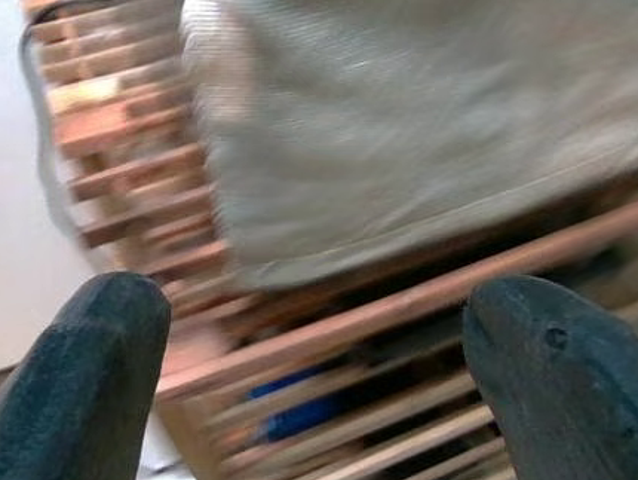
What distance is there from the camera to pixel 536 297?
8.4 cm

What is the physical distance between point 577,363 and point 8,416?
0.211ft

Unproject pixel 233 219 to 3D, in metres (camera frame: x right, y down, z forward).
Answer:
(-0.038, -0.008, 0.257)

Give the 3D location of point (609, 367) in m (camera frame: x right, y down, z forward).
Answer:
(0.032, 0.014, 0.068)

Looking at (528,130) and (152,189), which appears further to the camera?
(152,189)

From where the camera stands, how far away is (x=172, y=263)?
330 millimetres

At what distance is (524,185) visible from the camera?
30.3 cm

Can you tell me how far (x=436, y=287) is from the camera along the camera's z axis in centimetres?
31.7

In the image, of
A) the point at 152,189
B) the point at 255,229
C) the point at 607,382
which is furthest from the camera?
the point at 152,189

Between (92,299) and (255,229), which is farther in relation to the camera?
(255,229)

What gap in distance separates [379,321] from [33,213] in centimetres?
59.7

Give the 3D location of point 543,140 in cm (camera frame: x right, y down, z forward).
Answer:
(10.6, -4.7, 29.0)

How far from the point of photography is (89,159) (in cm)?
43.4

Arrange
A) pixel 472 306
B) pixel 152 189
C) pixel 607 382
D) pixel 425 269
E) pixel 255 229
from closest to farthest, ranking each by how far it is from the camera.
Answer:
1. pixel 607 382
2. pixel 472 306
3. pixel 255 229
4. pixel 425 269
5. pixel 152 189

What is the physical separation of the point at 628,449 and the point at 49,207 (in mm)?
783

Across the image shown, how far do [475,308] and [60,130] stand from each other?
0.408m

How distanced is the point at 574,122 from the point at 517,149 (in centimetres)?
3.2

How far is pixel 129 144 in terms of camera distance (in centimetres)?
43.5

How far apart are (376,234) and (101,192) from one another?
0.211 metres

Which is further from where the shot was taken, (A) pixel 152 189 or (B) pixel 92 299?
(A) pixel 152 189

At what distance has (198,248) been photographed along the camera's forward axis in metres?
0.336

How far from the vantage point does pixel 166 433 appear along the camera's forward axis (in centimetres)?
32.6

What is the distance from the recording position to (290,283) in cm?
28.6
